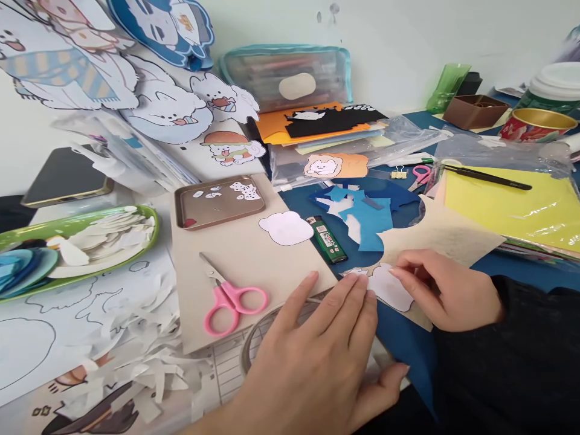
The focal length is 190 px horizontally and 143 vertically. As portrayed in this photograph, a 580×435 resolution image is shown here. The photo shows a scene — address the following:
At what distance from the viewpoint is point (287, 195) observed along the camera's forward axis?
302 millimetres

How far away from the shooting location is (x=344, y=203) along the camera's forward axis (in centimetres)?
25.0

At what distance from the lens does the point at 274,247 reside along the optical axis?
0.225 meters

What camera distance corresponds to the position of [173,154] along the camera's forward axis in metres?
0.285

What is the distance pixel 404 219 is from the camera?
23.5cm

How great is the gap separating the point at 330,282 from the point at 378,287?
5.3 cm

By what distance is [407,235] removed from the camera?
0.192m

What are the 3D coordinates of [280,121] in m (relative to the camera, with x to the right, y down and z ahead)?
(-0.013, -0.199, 0.310)

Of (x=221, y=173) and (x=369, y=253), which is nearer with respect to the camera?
(x=369, y=253)

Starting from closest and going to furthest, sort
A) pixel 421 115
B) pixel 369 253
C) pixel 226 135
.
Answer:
pixel 369 253, pixel 226 135, pixel 421 115

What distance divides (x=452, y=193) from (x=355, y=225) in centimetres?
13.7

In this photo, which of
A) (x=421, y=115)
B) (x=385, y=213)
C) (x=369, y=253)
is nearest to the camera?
(x=369, y=253)

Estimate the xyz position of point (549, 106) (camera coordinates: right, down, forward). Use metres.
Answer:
(0.537, -0.317, 0.263)

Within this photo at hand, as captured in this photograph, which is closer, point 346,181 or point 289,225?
point 289,225

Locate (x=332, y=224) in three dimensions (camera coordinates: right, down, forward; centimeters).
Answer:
(5.6, 1.2, 24.9)

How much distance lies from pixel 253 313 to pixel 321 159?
0.760 feet

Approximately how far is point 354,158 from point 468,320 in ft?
0.792

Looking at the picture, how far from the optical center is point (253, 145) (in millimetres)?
280

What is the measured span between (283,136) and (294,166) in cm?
5.3

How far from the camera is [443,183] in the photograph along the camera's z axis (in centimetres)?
21.1

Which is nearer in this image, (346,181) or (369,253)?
(369,253)

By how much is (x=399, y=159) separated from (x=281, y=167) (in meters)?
0.207

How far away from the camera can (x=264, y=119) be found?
0.327 meters
